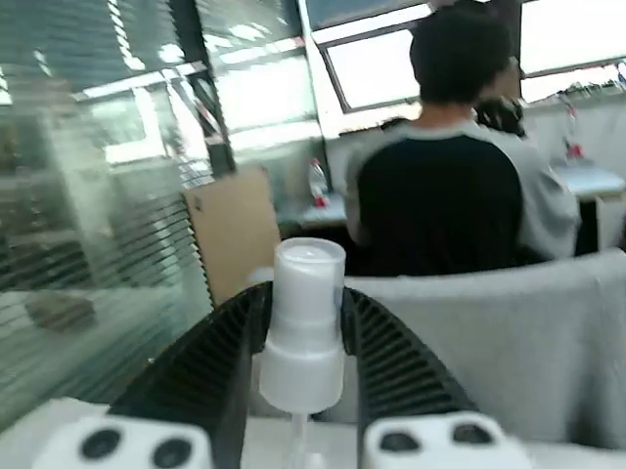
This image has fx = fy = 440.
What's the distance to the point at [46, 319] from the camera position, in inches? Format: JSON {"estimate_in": 32.2}
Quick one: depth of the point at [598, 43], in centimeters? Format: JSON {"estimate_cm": 207.7}
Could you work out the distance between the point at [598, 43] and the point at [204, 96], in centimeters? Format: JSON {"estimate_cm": 186.3}
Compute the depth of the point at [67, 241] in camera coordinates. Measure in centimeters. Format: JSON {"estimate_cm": 87.8}
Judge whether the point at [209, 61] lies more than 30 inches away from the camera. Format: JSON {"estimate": true}
